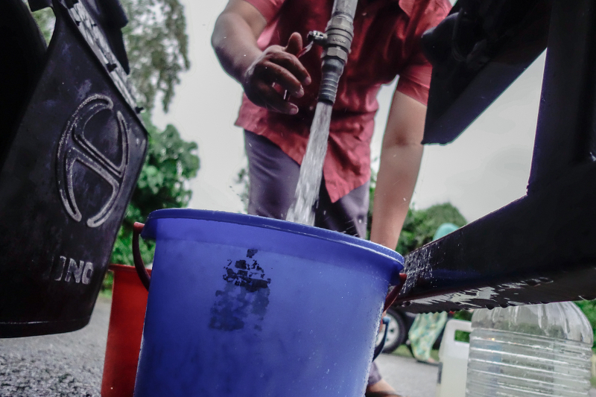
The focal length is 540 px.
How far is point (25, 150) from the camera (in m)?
0.683
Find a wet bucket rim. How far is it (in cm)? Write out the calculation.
Position in the image: (270, 226)
Edges: (152, 213), (402, 258)
Span in the image = sqrt((402 - 152)^2 + (258 - 213)^2) = 254 px
Real span: about 27.6 cm
Depth = focal length * real span / span in the image = 540 * 27.6 / 254 = 58.7 cm
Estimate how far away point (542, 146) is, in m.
0.574
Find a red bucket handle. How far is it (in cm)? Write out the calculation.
Position in the image: (148, 278)
Edges: (132, 253), (398, 293)
Span in the image = sqrt((398 - 132)^2 + (293 - 253)^2) = 269 px
Real span: about 35.4 cm
Depth = focal length * real span / span in the image = 540 * 35.4 / 269 = 71.1 cm
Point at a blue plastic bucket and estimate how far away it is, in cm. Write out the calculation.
Position in the image: (260, 307)
Edges: (148, 307), (381, 305)
Span in the image = sqrt((381 - 148)^2 + (307 - 305)^2) = 233 px
Real span: about 25.4 cm
Depth = focal length * real span / span in the image = 540 * 25.4 / 233 = 58.9 cm
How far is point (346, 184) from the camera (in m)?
1.272
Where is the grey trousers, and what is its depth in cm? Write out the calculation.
Position in the image: (282, 191)
Edges: (244, 130), (381, 378)
Span in the image = sqrt((381 - 244)^2 + (378 - 130)^2) = 283 px
Real span: about 64.3 cm
Depth = focal length * real span / span in the image = 540 * 64.3 / 283 = 122.7 cm
